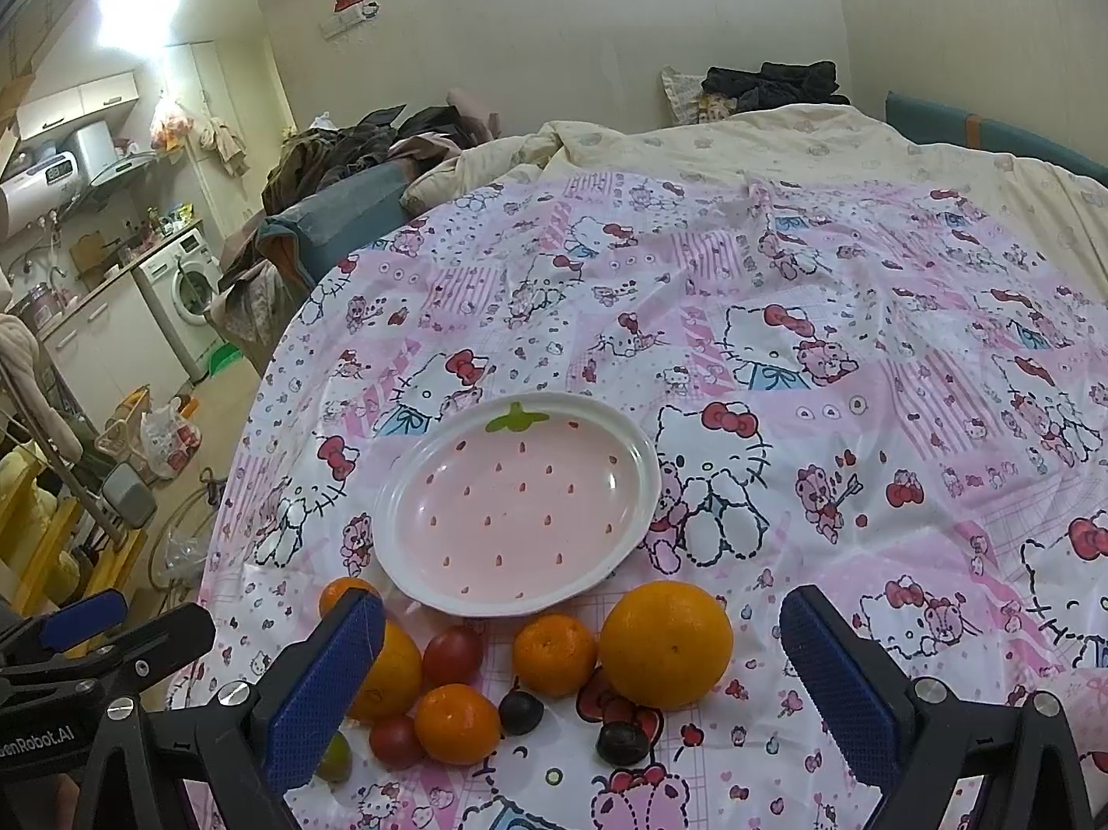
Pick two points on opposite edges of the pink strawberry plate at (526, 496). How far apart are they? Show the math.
Physical size ≈ 19.6 cm
Edges: (379, 558), (654, 450)
Apparent size = √((654 - 379)² + (558 - 450)²) = 295 px
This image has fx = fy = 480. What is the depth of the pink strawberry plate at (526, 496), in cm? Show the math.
Depth = focal length · physical size / apparent size = 480 · 19.6 / 295 = 31.9 cm
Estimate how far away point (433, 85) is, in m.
1.185
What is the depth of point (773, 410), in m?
0.336
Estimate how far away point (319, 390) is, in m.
0.463
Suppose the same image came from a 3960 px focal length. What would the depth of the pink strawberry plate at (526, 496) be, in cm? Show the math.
Depth = focal length · physical size / apparent size = 3960 · 19.6 / 295 = 263.1 cm
